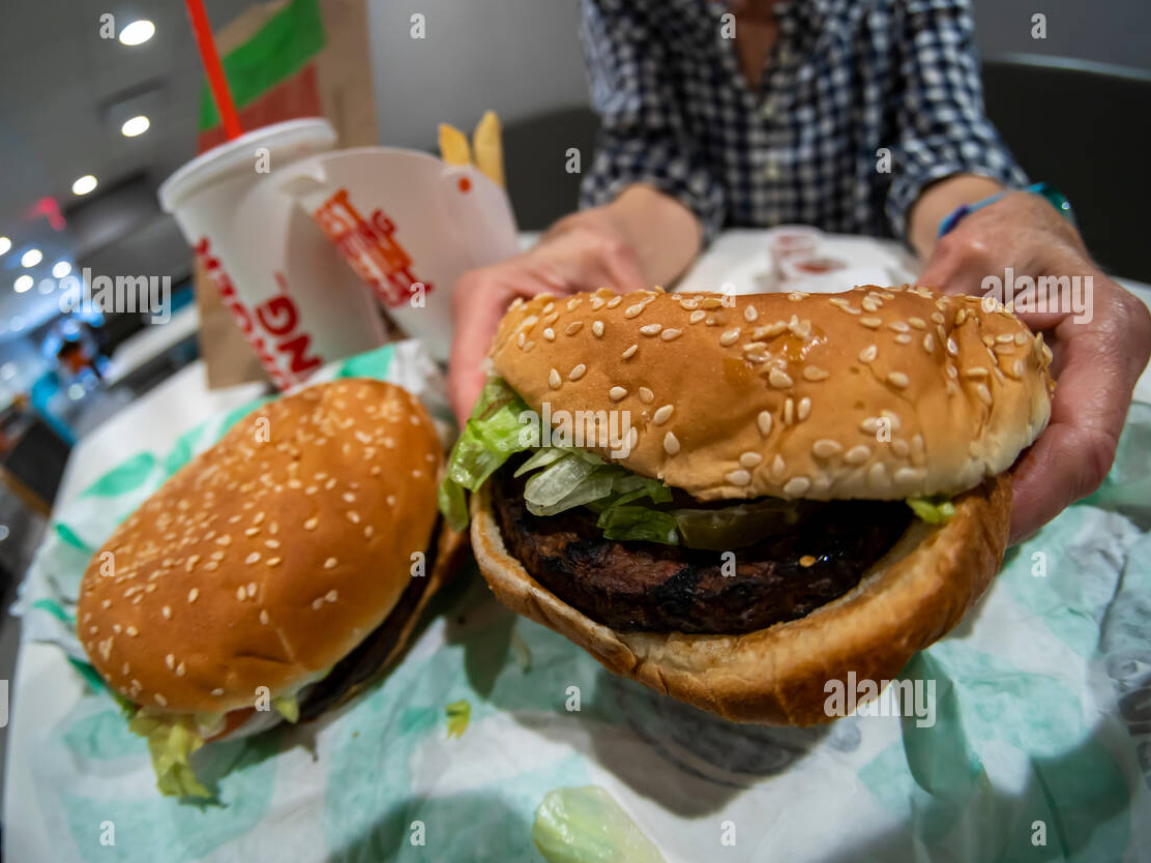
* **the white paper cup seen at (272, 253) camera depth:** 13.5 in
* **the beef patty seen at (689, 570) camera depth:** 7.5 in
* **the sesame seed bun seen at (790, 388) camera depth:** 6.7 in
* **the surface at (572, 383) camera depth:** 7.7 in
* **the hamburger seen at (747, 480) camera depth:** 6.8 in
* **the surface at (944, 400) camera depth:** 6.6 in
